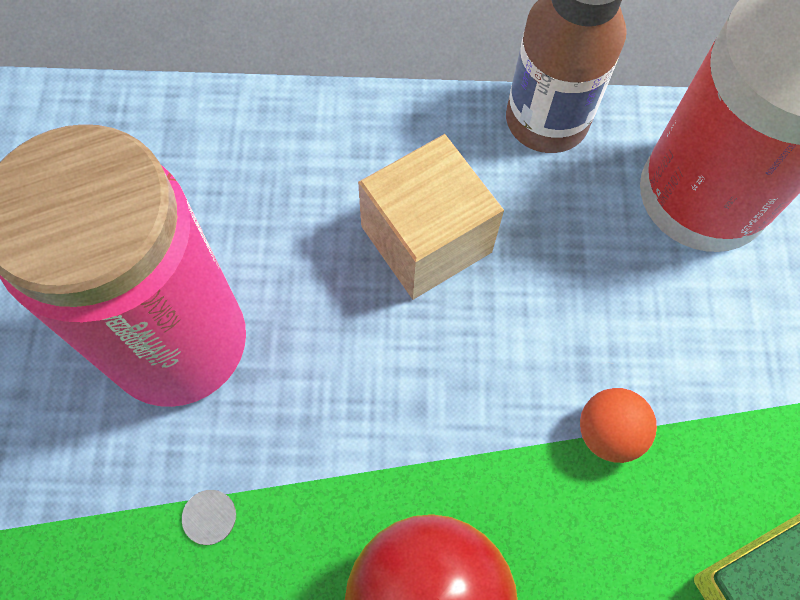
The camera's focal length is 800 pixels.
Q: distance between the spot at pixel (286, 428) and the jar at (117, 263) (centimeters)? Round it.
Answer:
15 centimetres
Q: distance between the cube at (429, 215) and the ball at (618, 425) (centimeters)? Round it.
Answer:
12 centimetres
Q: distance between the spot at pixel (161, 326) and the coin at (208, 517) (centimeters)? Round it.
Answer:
11 centimetres
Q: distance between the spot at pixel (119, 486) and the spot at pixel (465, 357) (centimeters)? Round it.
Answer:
17 centimetres
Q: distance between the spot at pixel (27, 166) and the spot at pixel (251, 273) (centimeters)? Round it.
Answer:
15 centimetres
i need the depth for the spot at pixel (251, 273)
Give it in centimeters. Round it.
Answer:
39 centimetres
